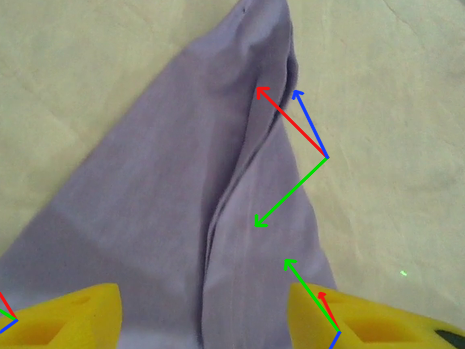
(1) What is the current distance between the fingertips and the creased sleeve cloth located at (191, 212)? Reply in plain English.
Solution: 68 mm.
